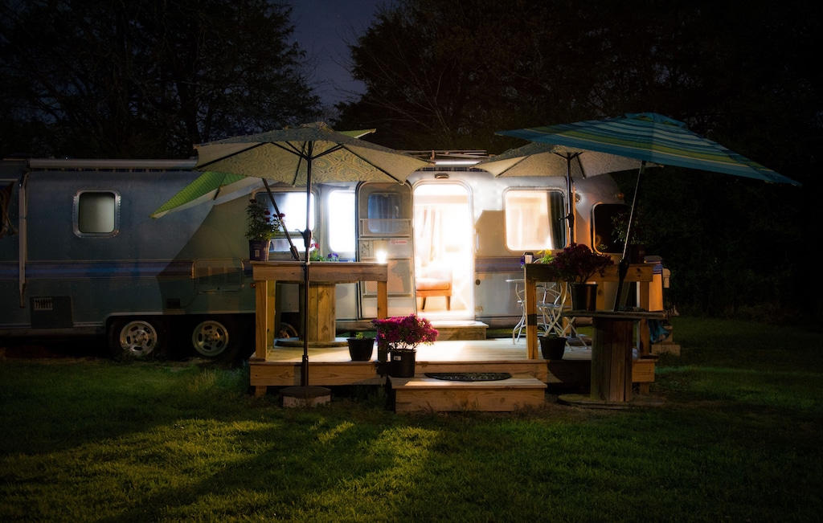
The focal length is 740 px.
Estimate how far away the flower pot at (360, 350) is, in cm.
679.3
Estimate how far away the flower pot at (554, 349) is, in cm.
700.4
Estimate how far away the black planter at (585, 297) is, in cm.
661.7
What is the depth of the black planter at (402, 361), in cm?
648.8
